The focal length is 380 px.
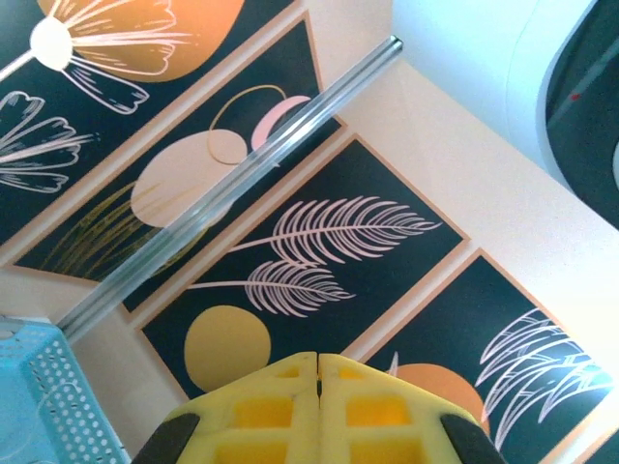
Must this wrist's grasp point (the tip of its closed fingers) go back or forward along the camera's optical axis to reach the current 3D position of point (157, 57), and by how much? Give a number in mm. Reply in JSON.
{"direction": "forward", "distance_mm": 401}

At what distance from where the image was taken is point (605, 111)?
6.517 ft

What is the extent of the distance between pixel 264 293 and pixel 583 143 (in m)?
2.308

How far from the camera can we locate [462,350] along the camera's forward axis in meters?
0.693

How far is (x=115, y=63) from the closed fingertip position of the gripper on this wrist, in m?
0.501

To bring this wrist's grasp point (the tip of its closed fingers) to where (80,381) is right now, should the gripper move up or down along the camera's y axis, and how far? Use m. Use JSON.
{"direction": "down", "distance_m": 0.191}

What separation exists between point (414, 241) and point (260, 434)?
0.725 m

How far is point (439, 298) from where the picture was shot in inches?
28.36

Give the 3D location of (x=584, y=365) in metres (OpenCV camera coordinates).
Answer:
(0.479, 0.228, 0.654)

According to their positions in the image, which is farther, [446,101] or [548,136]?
[548,136]

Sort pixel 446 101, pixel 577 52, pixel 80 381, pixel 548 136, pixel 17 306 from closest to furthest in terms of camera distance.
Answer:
pixel 80 381, pixel 17 306, pixel 446 101, pixel 577 52, pixel 548 136

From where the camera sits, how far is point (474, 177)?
29.87 inches

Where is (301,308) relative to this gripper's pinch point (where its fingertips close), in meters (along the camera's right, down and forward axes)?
(-0.014, 0.114, 0.664)

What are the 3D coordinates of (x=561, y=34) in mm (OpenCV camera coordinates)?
(1187, -935, 1772)

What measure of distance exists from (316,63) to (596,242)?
24.26 inches

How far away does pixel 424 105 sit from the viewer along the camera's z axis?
2.662 feet

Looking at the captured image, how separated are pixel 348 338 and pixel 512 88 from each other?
2085 mm

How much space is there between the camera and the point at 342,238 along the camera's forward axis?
0.778 meters

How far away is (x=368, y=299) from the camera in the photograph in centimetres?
74.2

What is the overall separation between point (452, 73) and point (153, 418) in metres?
2.433

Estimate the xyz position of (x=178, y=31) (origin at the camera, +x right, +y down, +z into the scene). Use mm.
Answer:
(-166, -261, 487)

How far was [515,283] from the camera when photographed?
0.703 meters

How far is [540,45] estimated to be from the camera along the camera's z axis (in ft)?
6.157

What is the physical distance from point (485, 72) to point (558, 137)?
0.612 m

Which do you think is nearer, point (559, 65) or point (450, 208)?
point (450, 208)

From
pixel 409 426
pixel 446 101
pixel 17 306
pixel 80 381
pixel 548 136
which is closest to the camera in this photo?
pixel 409 426

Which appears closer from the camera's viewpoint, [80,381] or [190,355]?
[80,381]
